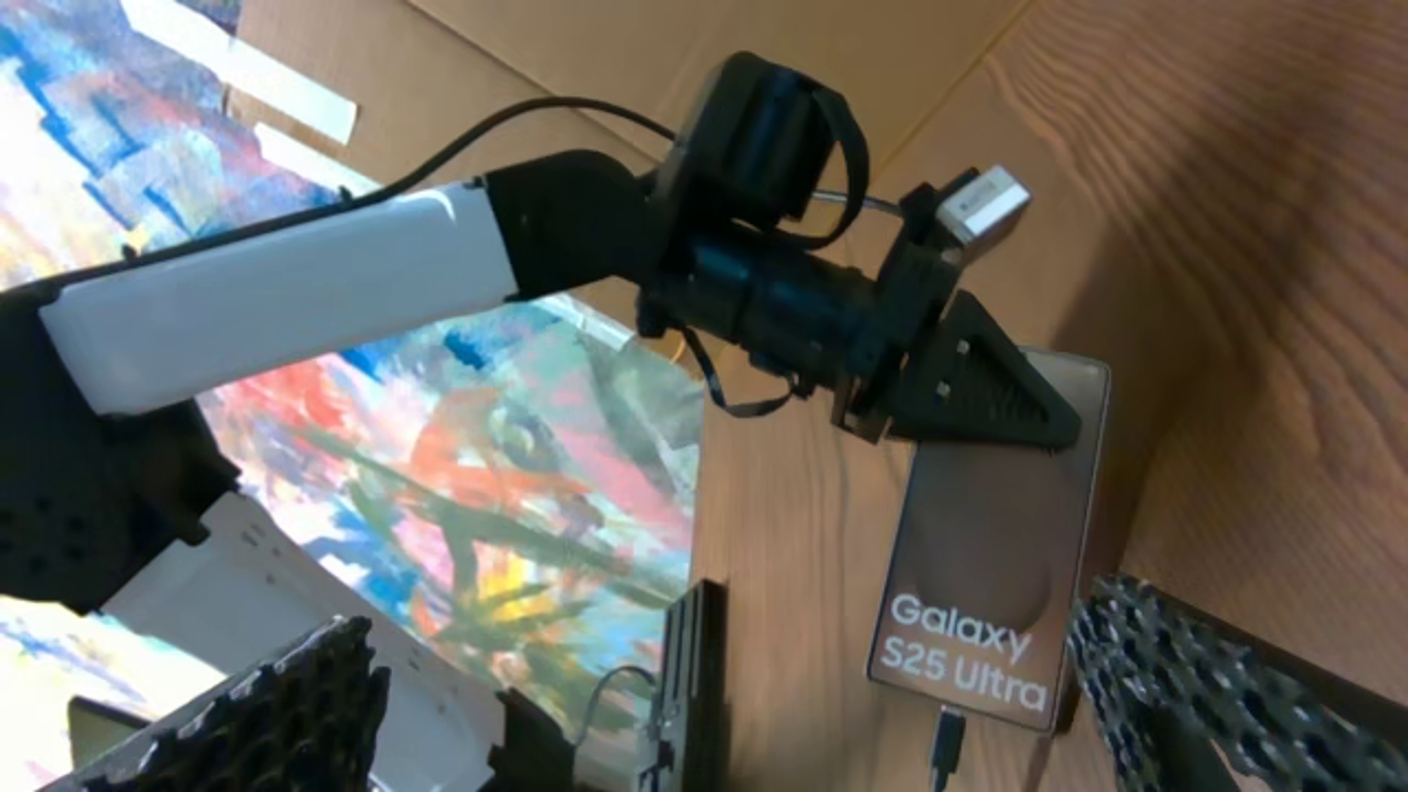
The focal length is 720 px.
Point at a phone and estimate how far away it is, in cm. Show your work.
Position in the image: (995, 518)
Edge pixels: (904, 509), (1084, 549)
Span in pixels = √((1084 - 904)² + (549 - 509)²) = 184 px
Physical span ≈ 7.3 cm
Distance = focal length × physical span / span in pixels = 720 × 7.3 / 184 = 28.6 cm
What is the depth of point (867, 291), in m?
0.314
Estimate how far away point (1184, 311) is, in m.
0.332
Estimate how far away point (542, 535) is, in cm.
118.6
